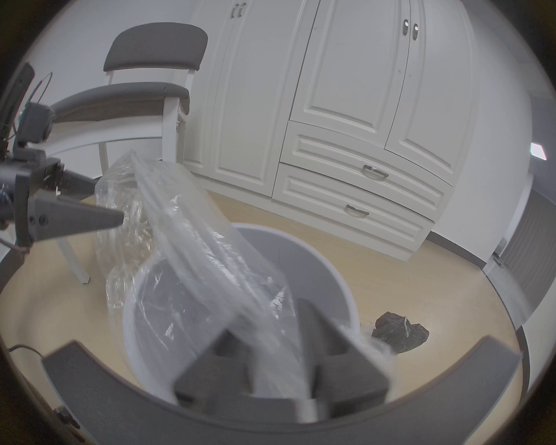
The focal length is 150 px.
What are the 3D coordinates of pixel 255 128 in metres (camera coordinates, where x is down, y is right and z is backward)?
(-0.427, -0.101, -0.604)

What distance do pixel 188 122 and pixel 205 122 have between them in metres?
0.142

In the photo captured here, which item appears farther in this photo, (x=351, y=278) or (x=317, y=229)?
(x=317, y=229)

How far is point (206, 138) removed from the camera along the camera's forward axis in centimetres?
70.0

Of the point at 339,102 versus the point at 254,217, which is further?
the point at 254,217

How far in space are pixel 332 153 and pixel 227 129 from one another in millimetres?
509

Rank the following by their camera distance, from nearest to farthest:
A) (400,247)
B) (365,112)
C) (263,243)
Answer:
(263,243) → (365,112) → (400,247)

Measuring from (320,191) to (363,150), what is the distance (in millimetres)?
247

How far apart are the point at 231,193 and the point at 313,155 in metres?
0.489

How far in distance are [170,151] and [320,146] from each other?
0.526m

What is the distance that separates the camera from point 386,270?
22.39 inches

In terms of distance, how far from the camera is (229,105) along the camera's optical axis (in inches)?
22.91

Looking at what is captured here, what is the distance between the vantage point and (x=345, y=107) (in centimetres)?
45.6

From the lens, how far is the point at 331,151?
548 mm

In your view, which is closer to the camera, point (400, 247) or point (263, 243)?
point (263, 243)

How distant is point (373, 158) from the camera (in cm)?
50.2

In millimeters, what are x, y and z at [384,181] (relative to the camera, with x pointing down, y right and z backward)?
(-171, 436, -524)

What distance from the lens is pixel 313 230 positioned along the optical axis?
2.376 ft

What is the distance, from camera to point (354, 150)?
516mm

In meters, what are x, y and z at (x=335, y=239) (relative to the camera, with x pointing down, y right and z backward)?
(0.078, 0.282, -0.700)

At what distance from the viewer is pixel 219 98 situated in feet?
1.893

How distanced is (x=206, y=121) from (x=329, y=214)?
0.796 m

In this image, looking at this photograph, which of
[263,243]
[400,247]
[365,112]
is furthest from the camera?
[400,247]
